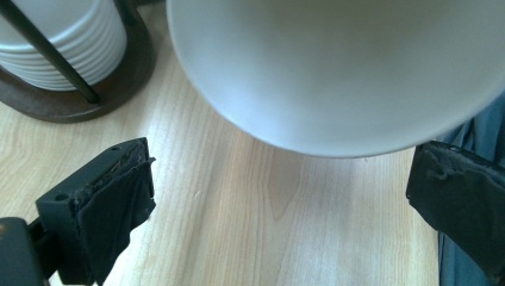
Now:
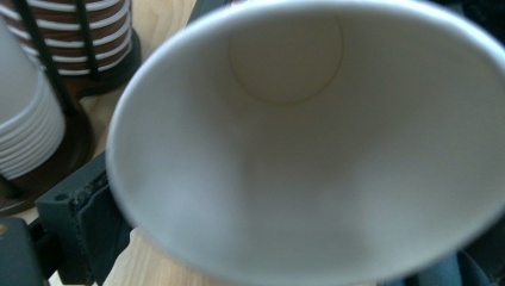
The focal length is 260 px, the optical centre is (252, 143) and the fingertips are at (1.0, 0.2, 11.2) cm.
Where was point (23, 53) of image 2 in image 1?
out of view
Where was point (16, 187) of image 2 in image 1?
[94, 93]
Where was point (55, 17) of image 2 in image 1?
out of view
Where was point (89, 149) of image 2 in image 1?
[151, 60]
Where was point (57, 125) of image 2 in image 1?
[120, 32]
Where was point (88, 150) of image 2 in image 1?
[150, 62]
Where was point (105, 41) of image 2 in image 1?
out of view
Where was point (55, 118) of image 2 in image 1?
[117, 24]
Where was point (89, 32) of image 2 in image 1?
out of view
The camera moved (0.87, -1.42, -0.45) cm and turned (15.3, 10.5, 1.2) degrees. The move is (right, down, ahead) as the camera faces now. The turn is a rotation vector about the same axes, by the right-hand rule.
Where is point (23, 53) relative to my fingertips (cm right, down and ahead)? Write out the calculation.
In image 1: out of view, so can't triangulate
Depth by eye ≈ 13.5 cm
Right of the camera ≈ -12.1 cm
Down from the camera ≈ -4.7 cm
Offset = (right, down, depth) − fingertips = (-12.1, -4.7, 13.5) − (1.0, 0.2, 11.2) = (-13.1, -4.9, 2.3) cm
Is that point where the fingertips would close? no
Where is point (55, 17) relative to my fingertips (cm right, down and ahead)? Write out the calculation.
In image 1: out of view, so can't triangulate
Depth by eye ≈ 16.2 cm
Right of the camera ≈ -12.5 cm
Down from the camera ≈ -7.9 cm
Offset = (right, down, depth) − fingertips = (-12.5, -7.9, 16.2) − (1.0, 0.2, 11.2) = (-13.5, -8.1, 5.0) cm
Is that point where the fingertips would close? no
